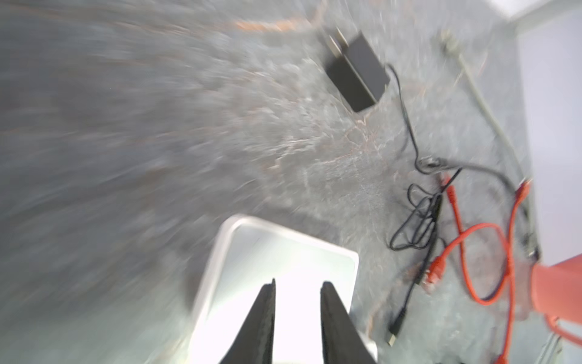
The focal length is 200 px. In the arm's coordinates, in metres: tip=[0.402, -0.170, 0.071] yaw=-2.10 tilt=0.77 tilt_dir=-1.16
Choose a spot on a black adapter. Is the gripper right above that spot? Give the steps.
Black adapter: at (356, 72)
Spot straight below the gripper: (255, 270)
Gap right in the image ≈ 0.073 m
Gap up in the image ≈ 0.141 m
Image right, in the arm's axes = (cos(yaw), sin(yaw)) = (cos(-2.10), sin(-2.10)) = (-0.505, -0.863)
Image up, in the arm's axes = (-sin(yaw), cos(yaw)) = (0.863, -0.505)
Move = gap right * image right + gap up * image up = 0.073 * (-0.505, -0.863) + 0.141 * (0.863, -0.505) = (0.085, -0.134) m
New position = tip + move = (0.402, -0.170) + (0.085, -0.134) = (0.487, -0.304) m
Distance to move = sqrt(0.085^2 + (-0.134)^2) = 0.159 m
Lined up (within 0.02 m)? 0.159 >= 0.02, so no
